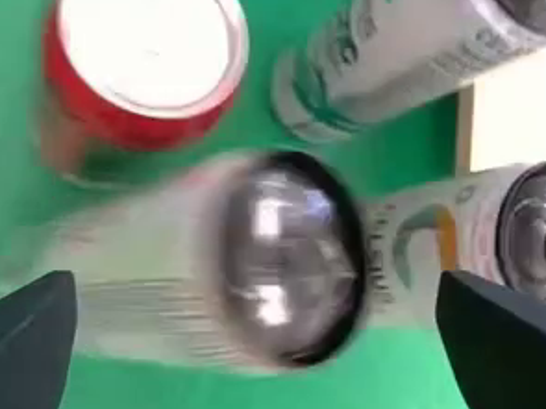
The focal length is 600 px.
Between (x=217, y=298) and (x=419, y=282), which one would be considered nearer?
(x=217, y=298)

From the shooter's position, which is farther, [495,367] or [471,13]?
[471,13]

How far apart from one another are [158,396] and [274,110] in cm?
15.4

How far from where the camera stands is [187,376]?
0.286 m

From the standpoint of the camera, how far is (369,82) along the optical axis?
24.5cm

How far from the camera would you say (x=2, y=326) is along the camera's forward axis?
7.7cm

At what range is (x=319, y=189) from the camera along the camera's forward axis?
0.151 metres

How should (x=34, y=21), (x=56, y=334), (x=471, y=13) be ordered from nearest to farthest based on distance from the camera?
(x=56, y=334) < (x=471, y=13) < (x=34, y=21)

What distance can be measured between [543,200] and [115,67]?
5.09 inches

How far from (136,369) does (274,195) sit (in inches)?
6.56

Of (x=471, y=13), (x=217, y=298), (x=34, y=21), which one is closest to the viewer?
(x=217, y=298)

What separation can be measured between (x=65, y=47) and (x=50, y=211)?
0.121 metres

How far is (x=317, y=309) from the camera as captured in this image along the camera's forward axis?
0.478ft

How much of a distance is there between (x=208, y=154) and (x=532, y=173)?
0.529 ft

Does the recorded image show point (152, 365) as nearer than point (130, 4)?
No

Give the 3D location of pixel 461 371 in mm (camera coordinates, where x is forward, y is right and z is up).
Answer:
(103, 31, -28)

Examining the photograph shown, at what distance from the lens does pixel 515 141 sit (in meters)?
0.321

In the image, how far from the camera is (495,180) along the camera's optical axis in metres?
0.183

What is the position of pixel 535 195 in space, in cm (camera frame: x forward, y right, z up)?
(18.0, 7.5, 0.3)

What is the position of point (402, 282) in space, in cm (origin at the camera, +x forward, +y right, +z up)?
(20.7, 4.3, -2.6)

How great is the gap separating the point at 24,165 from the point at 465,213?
189 mm

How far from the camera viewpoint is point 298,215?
0.482 feet

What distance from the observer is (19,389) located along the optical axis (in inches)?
3.03
